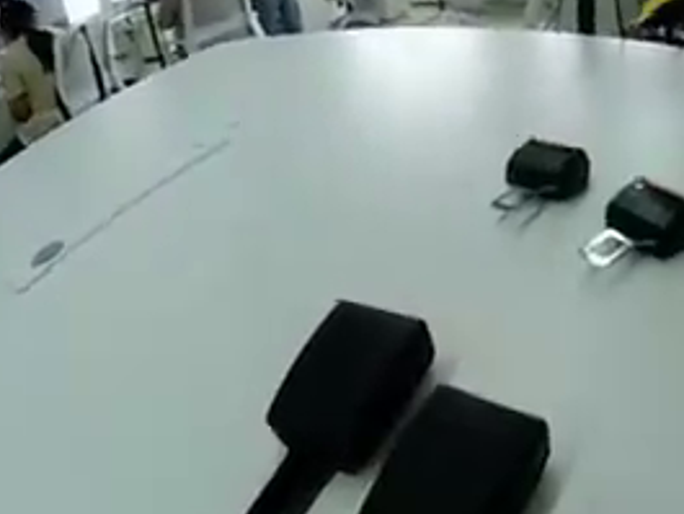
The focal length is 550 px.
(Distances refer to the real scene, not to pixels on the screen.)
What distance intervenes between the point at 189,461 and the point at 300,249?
15.8 centimetres

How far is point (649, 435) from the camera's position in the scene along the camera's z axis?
195 millimetres

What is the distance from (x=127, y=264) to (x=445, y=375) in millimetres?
258

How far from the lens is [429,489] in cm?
17.3

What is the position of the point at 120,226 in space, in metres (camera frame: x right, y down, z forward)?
(-0.191, -0.029, 0.442)

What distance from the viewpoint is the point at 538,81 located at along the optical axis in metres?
0.51

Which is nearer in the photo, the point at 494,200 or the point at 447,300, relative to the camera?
the point at 447,300

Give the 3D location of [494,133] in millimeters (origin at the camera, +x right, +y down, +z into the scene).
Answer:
(123, -104, 431)

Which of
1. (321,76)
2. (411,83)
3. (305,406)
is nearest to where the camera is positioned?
(305,406)

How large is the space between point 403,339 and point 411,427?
0.05 metres

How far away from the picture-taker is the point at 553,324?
10.09 inches

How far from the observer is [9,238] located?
0.49 metres

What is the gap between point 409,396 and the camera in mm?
240

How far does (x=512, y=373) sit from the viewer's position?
0.24 meters

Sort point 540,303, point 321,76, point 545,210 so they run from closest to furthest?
point 540,303, point 545,210, point 321,76

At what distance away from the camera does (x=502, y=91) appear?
0.50m

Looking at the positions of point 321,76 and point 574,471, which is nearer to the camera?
point 574,471

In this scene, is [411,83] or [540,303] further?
[411,83]

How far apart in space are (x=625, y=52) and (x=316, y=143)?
39.1 centimetres

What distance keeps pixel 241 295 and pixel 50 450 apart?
14.7 cm

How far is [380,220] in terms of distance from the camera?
359 mm

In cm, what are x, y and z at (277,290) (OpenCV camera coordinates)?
(-3.9, 2.0, 32.4)

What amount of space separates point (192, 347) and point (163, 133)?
378 millimetres
